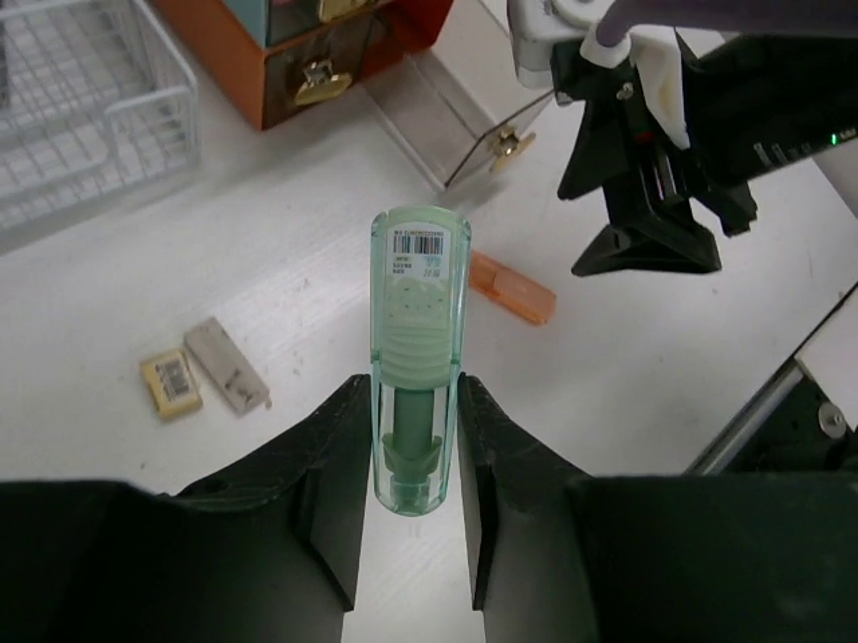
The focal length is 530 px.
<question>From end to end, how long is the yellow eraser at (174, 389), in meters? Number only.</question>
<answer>0.03</answer>
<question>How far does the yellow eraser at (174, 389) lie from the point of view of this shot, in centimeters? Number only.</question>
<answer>28</answer>
